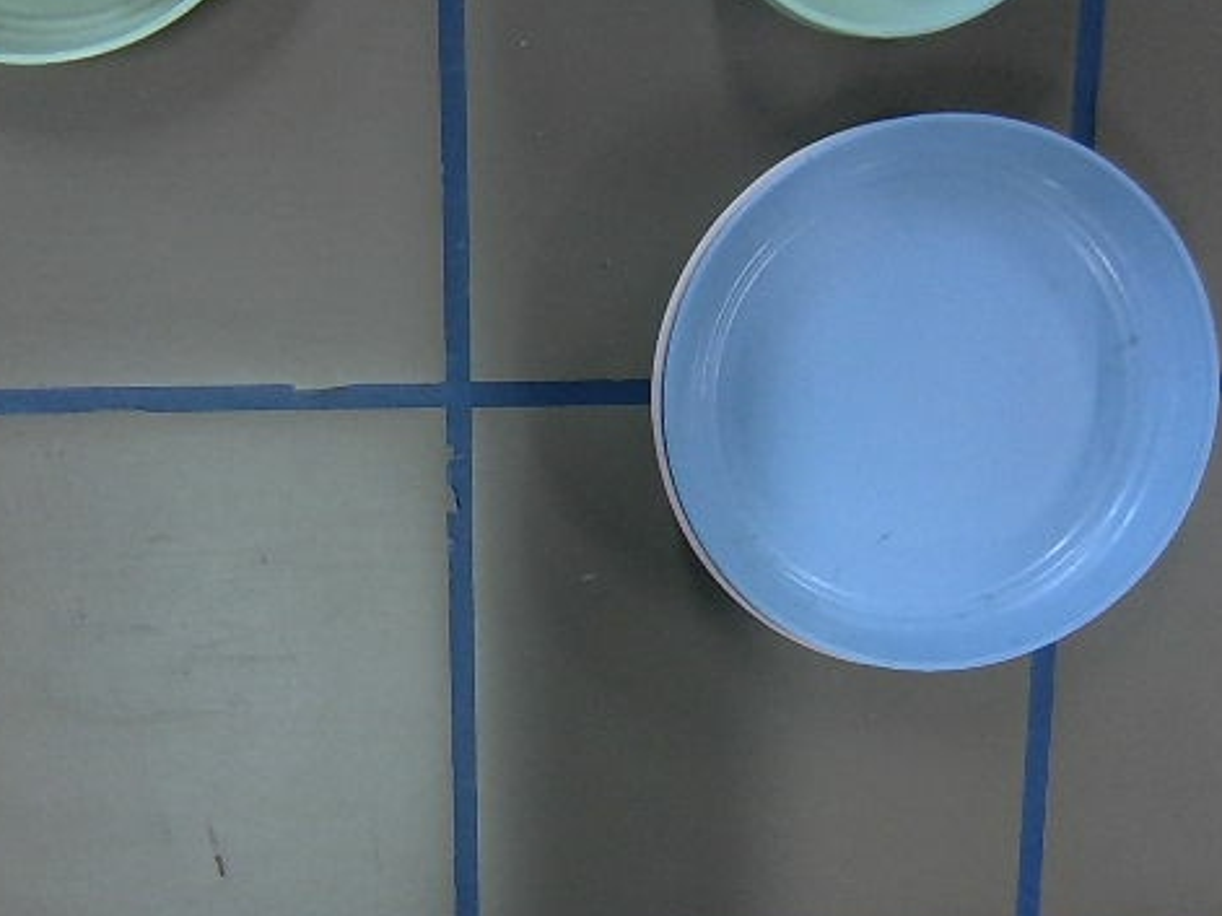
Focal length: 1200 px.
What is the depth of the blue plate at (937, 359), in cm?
44.5
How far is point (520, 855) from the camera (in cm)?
50.9
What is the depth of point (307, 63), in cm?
45.2
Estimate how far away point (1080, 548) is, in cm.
46.9
